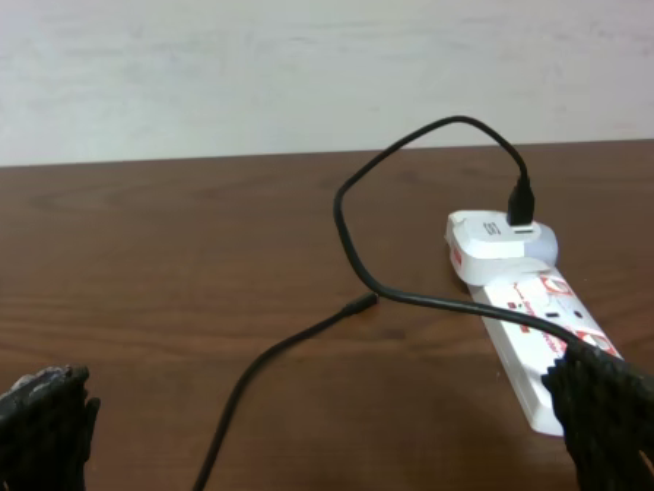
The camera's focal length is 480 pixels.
**Question:** What about the white adapter at (502,254), within 60 centimeters of the jaw tips?
(a) Yes
(b) No
**Answer:** (a) Yes

